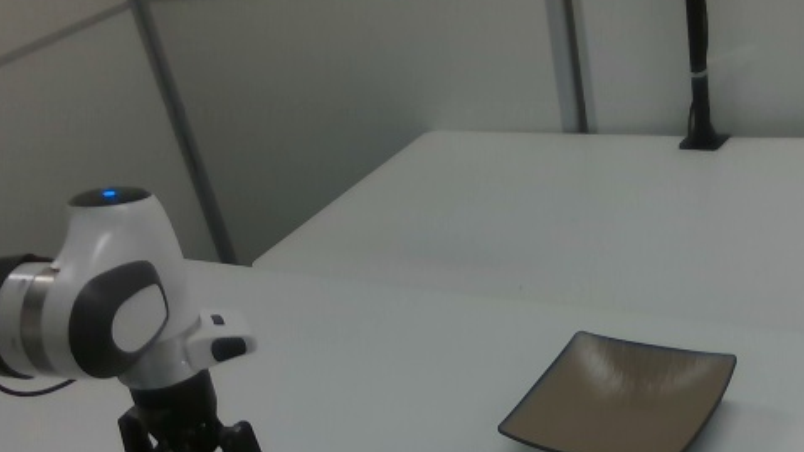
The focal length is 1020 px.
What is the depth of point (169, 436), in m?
1.02
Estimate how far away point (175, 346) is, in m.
0.94
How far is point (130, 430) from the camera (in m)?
1.04
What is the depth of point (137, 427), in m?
1.04
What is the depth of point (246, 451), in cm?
100.6
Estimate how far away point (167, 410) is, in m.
0.97
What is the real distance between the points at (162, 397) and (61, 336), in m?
0.16
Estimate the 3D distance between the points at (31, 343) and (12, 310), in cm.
3.1
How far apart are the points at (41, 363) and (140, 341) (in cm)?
7.9
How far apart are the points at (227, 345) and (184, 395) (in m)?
0.06
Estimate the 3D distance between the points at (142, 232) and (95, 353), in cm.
11.9
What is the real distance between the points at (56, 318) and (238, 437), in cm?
23.6
